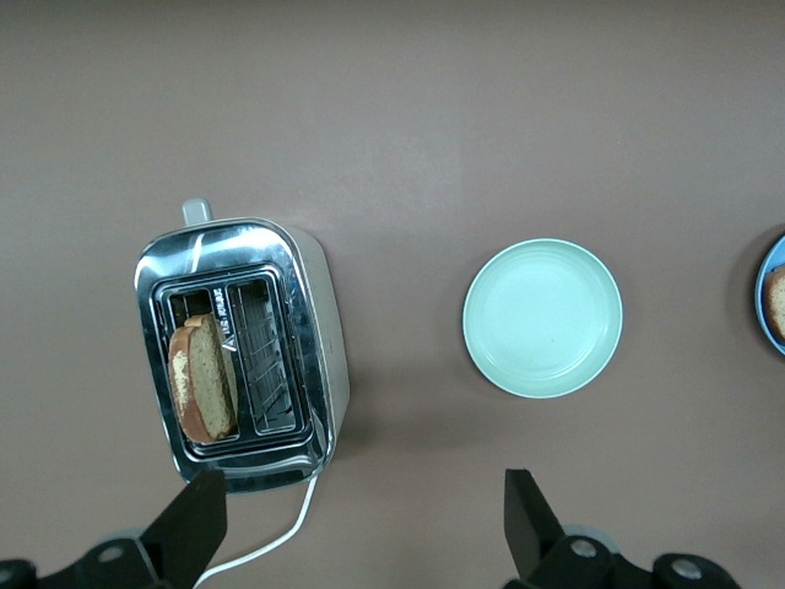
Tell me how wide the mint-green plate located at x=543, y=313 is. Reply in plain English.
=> The estimated width of the mint-green plate located at x=543, y=313 is 19.7 centimetres.
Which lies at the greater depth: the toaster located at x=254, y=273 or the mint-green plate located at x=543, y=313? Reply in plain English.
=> From the camera's viewpoint, the farther of the toaster located at x=254, y=273 and the mint-green plate located at x=543, y=313 is the mint-green plate.
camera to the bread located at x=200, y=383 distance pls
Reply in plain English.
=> The z-distance from the camera to the bread located at x=200, y=383 is 39.0 centimetres.
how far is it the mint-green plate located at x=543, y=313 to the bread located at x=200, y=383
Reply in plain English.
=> The bread located at x=200, y=383 lies at a distance from the mint-green plate located at x=543, y=313 of about 41.0 centimetres.
